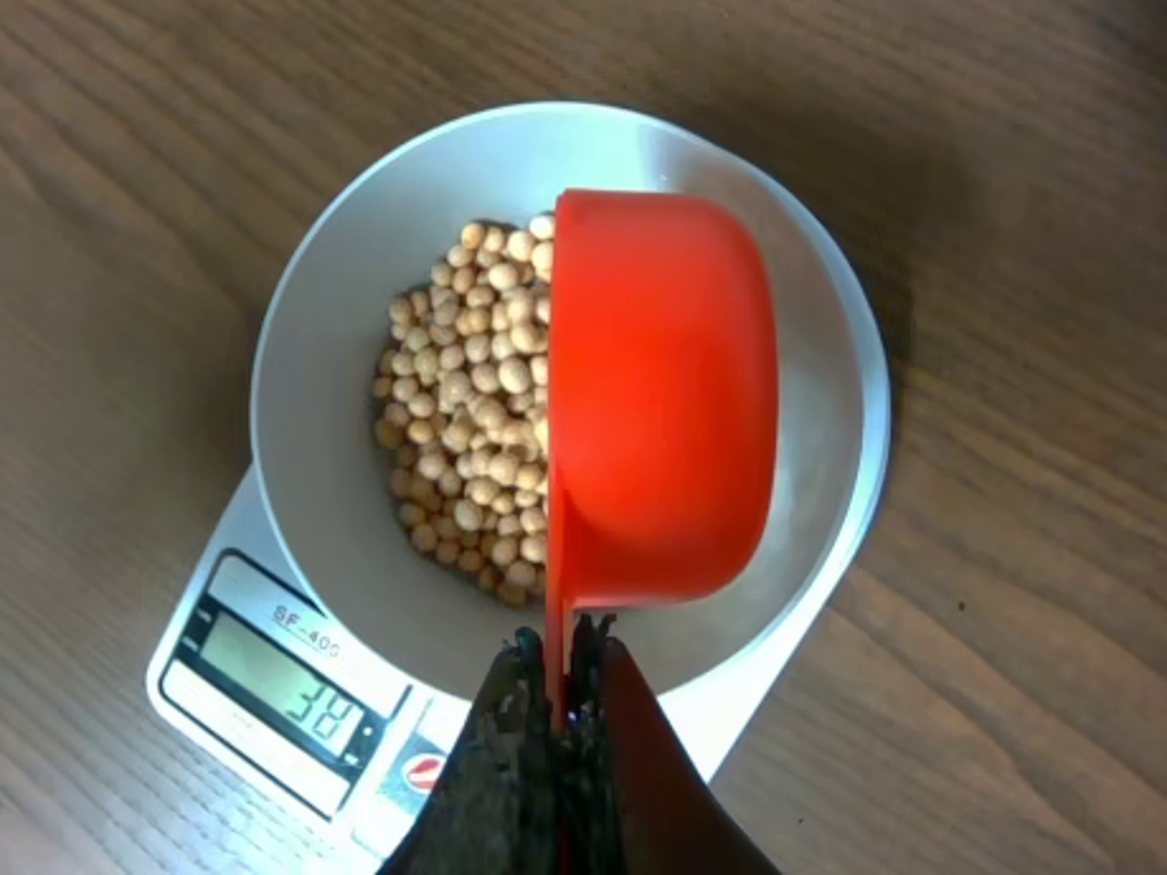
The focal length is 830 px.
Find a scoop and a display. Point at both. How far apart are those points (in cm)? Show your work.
Scoop: pixel (660, 407), depth ≈ 9.1 cm
Display: pixel (237, 650), depth ≈ 23.9 cm
Difference across the image ≈ 12.3 cm
Depth difference = 23.9 - 9.1 = 14.8 cm
Distance = √(difference across the image² + depth difference²) = √(12.3² + 14.8²) = 19.2 cm
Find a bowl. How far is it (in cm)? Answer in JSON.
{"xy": [485, 168], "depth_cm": 17.5}
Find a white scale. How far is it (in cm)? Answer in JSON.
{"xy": [300, 708], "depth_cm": 23.6}
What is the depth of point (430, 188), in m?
0.175
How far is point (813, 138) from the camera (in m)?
0.232
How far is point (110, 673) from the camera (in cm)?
26.7
